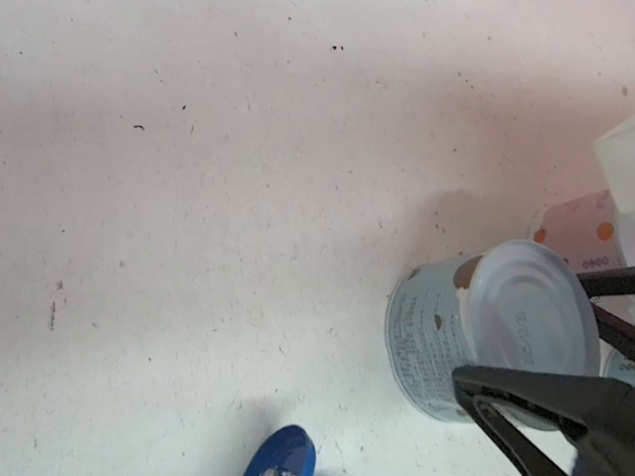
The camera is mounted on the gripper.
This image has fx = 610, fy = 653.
Which of the white-lidded can at (502,321) and the pink-labelled can at (576,222) is at the greater distance from the camera? Answer in a sentence. It would be the pink-labelled can.
If I'm looking through this camera, how far away is the spot at (2,207)? Tell me briefly. Looks like 239 millimetres.
For this photo, is the spot at (393,416) or the spot at (21,45) closer to the camera? Answer in a sentence. The spot at (21,45) sits closer.
Camera distance of the spot at (326,270)? Answer in a sentence. The camera is 308 millimetres from the spot at (326,270).
From where the camera stands, is the spot at (313,370) or the spot at (39,403) closer? Answer in a sentence. The spot at (39,403) is closer to the camera.
depth of the spot at (457,63)
Tell me briefly. Close to 382 millimetres.
What distance separates the white-lidded can at (502,321) from the pink-labelled can at (576,222)? Answer in a sentence. That's roughly 109 millimetres.
What's the spatial distance between the spot at (457,63) and the spot at (21,45)? Tell me briefly. Close to 258 millimetres.
